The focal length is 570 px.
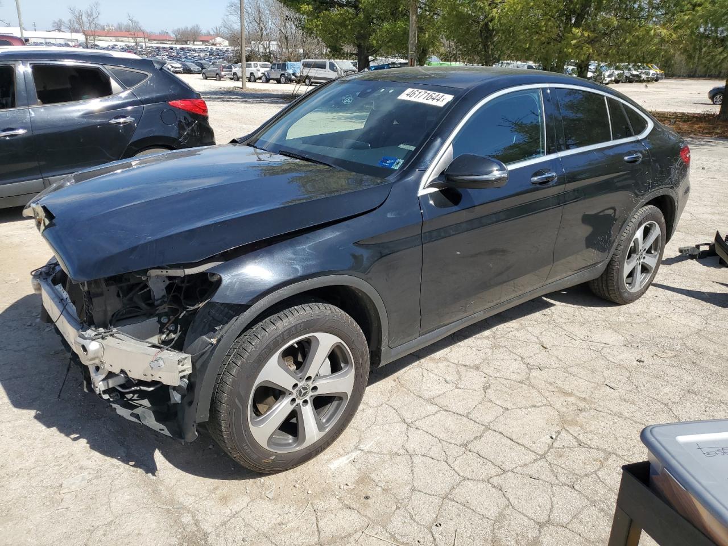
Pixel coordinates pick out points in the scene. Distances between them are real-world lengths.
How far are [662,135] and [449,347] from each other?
2503mm

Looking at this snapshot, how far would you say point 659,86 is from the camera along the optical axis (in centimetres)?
4244

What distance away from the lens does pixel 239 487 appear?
8.71 ft

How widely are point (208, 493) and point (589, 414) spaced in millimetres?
2124

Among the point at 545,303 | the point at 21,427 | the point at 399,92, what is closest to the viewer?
the point at 21,427

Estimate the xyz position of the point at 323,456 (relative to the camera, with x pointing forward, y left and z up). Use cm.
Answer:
(287, 20, -92)

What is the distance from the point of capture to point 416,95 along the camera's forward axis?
3445mm

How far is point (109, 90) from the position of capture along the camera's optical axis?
20.4 ft

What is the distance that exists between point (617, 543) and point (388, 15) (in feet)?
78.2

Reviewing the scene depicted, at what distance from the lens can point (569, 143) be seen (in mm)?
3795

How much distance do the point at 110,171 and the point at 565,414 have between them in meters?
2.98

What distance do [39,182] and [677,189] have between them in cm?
604

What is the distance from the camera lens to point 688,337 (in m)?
4.20

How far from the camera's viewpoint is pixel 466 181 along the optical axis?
292cm

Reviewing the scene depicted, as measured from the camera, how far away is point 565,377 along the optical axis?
364 cm

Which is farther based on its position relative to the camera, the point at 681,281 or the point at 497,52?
the point at 497,52

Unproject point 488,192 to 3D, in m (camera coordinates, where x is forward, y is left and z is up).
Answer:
(3.26, -0.71, 0.46)

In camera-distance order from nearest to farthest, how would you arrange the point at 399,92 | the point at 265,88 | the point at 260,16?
the point at 399,92 → the point at 265,88 → the point at 260,16

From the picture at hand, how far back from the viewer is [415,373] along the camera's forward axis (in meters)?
3.61

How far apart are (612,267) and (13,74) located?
5.98 m

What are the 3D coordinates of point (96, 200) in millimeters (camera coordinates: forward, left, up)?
(2791, 1305, 354)

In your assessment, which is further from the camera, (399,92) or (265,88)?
(265,88)

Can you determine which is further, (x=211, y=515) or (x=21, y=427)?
(x=21, y=427)
